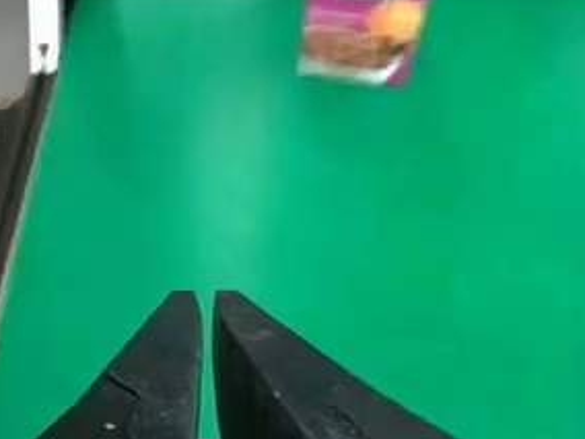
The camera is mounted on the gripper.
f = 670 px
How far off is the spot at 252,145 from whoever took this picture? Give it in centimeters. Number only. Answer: 45.0
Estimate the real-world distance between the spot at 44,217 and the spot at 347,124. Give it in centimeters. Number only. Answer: 20.9
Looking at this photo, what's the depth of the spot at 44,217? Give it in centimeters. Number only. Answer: 40.9
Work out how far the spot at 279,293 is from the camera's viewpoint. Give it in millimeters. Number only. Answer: 386
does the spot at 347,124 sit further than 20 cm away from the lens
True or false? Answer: true
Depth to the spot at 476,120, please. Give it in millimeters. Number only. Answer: 469
